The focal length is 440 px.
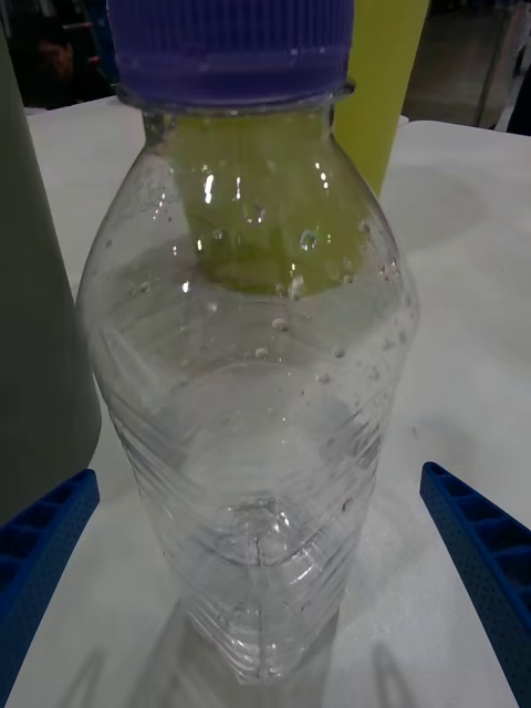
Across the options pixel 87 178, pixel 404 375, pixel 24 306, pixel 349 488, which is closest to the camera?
pixel 24 306

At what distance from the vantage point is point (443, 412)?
25.7cm

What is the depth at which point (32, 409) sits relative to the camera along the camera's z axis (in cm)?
17.7

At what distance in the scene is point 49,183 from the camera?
55.1cm

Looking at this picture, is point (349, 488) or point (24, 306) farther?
point (349, 488)

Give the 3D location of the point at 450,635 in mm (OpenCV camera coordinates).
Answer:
(75, 112, 172)

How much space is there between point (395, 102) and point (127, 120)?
65.0 centimetres

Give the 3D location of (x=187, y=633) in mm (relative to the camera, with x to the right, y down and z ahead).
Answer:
(-31, 112, 174)

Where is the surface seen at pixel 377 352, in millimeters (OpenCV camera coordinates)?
(78, -3, 298)

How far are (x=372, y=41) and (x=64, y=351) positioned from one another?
0.751 ft

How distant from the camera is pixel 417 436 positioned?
24.5cm

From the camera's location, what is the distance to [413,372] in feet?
0.927

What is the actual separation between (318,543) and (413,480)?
0.061m

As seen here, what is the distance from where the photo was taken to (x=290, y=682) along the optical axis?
0.531 feet

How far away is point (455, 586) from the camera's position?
0.185 metres

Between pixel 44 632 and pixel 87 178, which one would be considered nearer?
pixel 44 632

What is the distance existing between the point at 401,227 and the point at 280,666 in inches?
15.25

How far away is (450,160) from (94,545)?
602mm

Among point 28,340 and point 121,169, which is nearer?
point 28,340

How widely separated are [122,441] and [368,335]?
0.179 m

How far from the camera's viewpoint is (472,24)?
118.07 inches

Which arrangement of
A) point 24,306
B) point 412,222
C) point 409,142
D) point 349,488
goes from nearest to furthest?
point 24,306 < point 349,488 < point 412,222 < point 409,142

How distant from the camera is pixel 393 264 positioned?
1.238 feet
